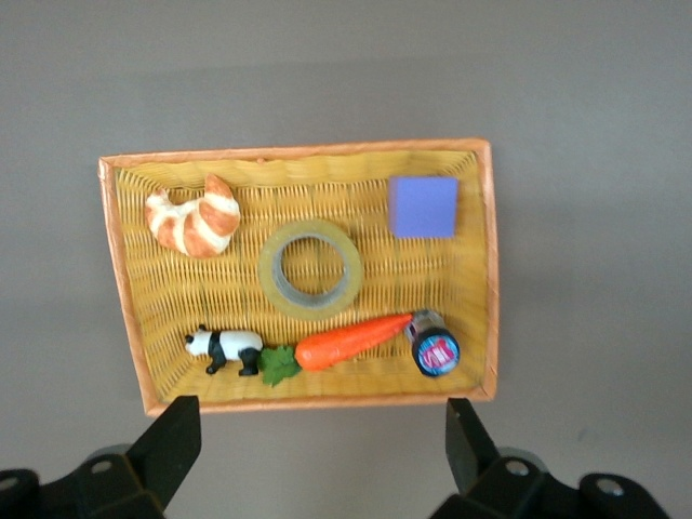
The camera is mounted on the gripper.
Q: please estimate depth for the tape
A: 46.2 centimetres
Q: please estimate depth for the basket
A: 47.7 centimetres
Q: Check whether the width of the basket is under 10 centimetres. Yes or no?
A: no
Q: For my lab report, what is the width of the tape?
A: 11.2 centimetres
